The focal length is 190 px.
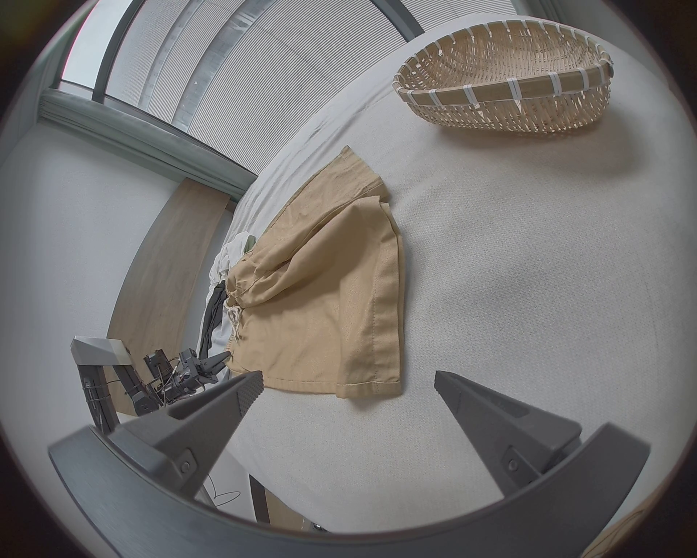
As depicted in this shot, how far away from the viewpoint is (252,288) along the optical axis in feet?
1.018

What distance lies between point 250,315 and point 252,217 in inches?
17.54

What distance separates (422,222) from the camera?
6.64 inches

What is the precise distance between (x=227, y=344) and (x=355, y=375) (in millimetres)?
437

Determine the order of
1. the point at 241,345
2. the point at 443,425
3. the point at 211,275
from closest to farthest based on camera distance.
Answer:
the point at 443,425, the point at 241,345, the point at 211,275

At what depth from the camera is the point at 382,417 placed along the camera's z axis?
13.7 cm

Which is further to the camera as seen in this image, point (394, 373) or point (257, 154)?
point (257, 154)

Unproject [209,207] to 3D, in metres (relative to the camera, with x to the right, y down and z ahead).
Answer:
(-0.980, -0.507, 1.091)

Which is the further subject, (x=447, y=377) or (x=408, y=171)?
(x=408, y=171)

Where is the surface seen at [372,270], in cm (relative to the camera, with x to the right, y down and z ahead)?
(2.3, -0.9, 18.0)

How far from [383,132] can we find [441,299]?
304 mm

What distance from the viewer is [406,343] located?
0.147m

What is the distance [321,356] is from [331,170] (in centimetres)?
33.5

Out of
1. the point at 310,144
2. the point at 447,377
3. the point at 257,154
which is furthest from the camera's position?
the point at 257,154

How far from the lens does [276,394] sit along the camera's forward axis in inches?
9.66

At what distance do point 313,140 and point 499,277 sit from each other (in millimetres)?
679

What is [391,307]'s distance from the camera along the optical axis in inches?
5.95

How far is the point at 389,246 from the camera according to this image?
0.528ft

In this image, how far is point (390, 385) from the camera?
0.136 m

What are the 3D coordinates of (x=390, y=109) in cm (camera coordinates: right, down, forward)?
(8.3, -33.8, 28.9)

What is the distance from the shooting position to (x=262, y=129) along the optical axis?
3.072ft

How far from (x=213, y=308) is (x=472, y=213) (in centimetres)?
66.4
